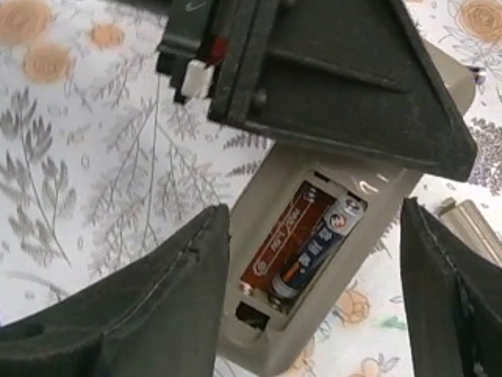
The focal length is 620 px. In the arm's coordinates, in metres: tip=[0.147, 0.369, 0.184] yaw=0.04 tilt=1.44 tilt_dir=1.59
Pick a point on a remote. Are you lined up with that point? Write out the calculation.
Remote: pixel (276, 340)
Spot straight below the gripper: (295, 307)
Offset right in the picture: about -0.005 m
Offset up in the picture: about -0.009 m
Picture right, in the arm's axes = (cos(yaw), sin(yaw)) = (cos(0.04), sin(0.04)) = (0.999, 0.040)
Picture up, in the arm's axes = (-sin(yaw), cos(yaw)) = (-0.040, 0.999)
Move = offset right * picture right + offset up * picture up = -0.005 * (0.999, 0.040) + (-0.009) * (-0.040, 0.999) = (-0.005, -0.009) m
Target = tip + move = (0.147, 0.369) + (-0.005, -0.009) = (0.142, 0.360) m
Distance to move = sqrt((-0.005)^2 + (-0.009)^2) = 0.010 m
Lined up (within 0.02 m)? 0.010 < 0.02, so yes
